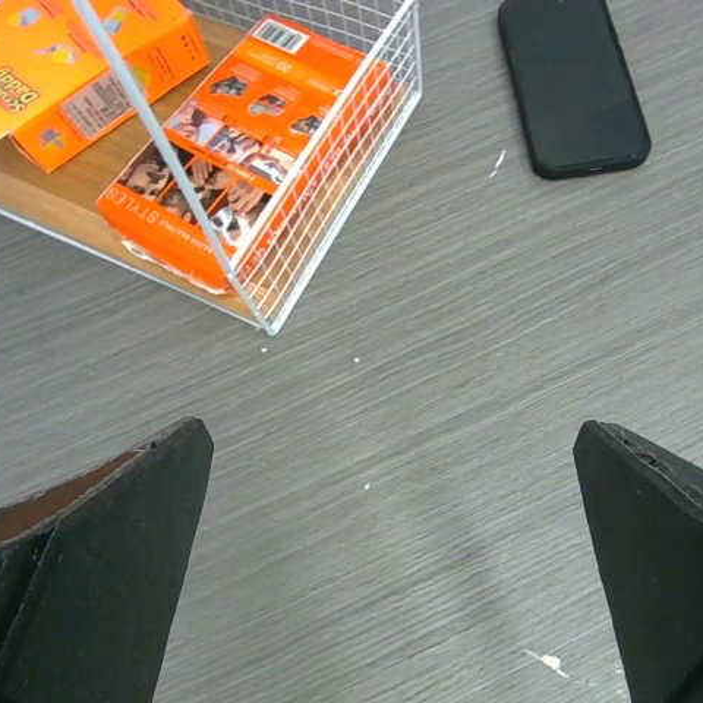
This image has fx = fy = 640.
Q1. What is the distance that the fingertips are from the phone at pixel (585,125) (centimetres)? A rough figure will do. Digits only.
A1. 33

